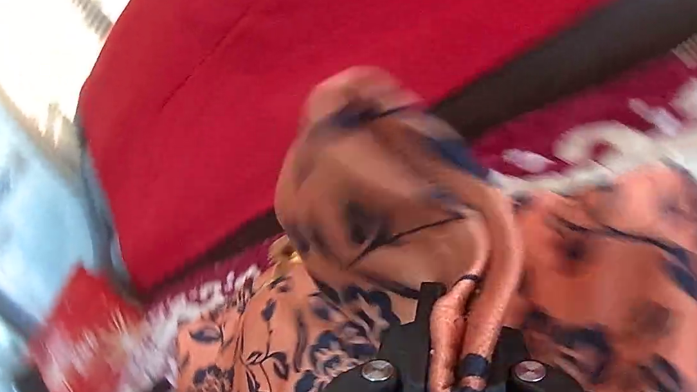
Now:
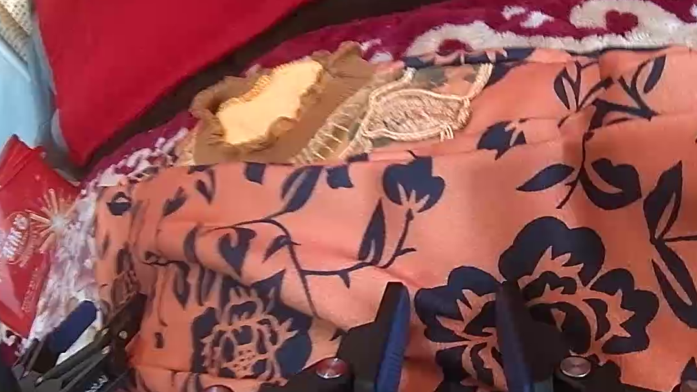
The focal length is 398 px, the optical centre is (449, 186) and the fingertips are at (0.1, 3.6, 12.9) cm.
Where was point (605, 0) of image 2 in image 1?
[583, 131]
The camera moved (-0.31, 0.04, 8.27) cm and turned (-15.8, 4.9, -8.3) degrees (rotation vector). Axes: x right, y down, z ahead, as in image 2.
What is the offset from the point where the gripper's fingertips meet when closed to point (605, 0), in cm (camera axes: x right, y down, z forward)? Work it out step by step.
Same point in image 1: (583, 131)
Lens distortion: too large to triangulate
Depth ≈ 21.2 cm
Right of the camera ≈ 9.6 cm
Down from the camera ≈ -11.4 cm
Offset = (right, down, depth) − fingertips = (9.6, -11.4, 21.2) − (0.1, 3.6, 12.9) = (9.5, -15.0, 8.3) cm
Between the fingers? no
